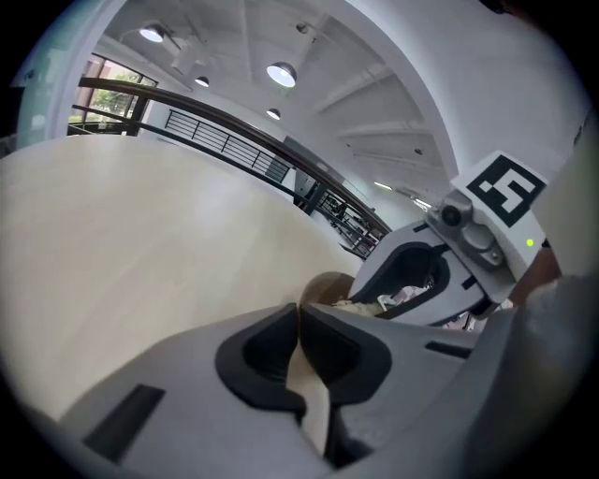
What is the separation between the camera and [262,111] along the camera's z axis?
388.1cm

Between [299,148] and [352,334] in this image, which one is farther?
[299,148]

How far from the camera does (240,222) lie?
0.271 m

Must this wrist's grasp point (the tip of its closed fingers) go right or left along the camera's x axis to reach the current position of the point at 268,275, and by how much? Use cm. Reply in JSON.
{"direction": "left", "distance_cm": 5.5}

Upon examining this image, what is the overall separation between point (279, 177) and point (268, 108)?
8.625 ft

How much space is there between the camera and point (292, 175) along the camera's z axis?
4873mm

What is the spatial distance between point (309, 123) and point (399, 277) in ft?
19.873

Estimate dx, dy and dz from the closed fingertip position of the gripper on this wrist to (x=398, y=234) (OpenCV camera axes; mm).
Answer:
(95, -57, 21)

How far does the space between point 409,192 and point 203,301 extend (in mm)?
7371

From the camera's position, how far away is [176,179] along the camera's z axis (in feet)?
0.779

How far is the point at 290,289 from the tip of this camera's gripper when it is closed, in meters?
0.104

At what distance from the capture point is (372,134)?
3.642m

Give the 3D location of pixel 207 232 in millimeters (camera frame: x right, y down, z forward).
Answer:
(-140, -8, 193)

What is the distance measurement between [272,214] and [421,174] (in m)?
5.720

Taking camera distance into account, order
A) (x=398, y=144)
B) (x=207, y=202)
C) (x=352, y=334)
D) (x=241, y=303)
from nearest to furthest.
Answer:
(x=352, y=334) < (x=241, y=303) < (x=207, y=202) < (x=398, y=144)

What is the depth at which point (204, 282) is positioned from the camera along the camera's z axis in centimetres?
13.5

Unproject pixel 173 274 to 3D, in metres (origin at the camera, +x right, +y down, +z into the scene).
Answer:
(-0.131, 0.038, 0.116)

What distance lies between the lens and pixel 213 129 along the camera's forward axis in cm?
383.3

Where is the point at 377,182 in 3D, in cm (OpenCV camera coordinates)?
(384.6, -271.1, 621.5)

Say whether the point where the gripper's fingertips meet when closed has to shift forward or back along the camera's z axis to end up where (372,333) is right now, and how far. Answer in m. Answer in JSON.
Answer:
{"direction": "back", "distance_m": 0.057}

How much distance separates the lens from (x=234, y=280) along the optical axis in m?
0.162

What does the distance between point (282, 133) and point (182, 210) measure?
5.745m

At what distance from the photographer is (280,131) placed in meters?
4.430

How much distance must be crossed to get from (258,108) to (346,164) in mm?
4140

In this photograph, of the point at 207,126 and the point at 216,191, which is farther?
the point at 207,126

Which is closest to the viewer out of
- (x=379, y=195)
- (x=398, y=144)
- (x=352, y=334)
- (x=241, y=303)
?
(x=352, y=334)

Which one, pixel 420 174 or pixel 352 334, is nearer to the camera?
pixel 352 334
